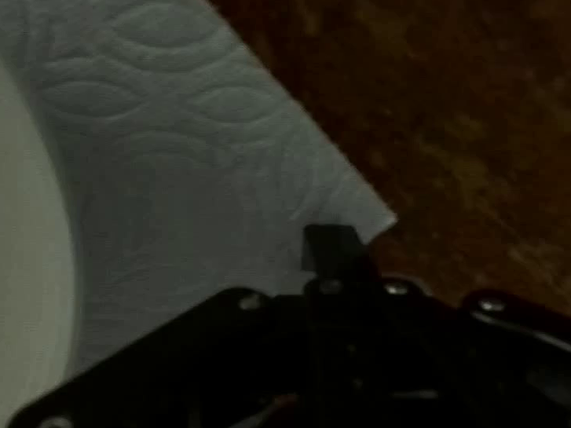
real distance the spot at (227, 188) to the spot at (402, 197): 0.05 m
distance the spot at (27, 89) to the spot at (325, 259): 0.09 m
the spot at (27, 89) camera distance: 0.14 m
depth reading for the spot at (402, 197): 0.17 m
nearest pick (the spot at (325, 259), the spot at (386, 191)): The spot at (325, 259)
